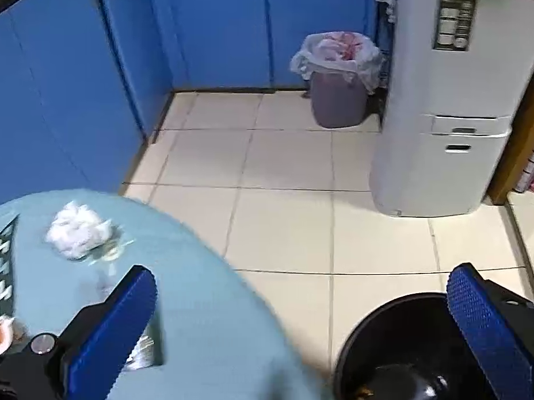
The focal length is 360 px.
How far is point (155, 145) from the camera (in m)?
1.309
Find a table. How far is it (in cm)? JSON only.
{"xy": [198, 379], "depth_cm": 20.6}
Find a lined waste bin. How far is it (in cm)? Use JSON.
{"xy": [339, 79], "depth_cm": 117.9}
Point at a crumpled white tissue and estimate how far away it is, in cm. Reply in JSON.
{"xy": [77, 229], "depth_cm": 26.5}
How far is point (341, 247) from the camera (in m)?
0.977
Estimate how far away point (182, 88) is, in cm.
152.6
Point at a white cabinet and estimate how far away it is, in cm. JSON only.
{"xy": [452, 108], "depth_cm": 76.1}
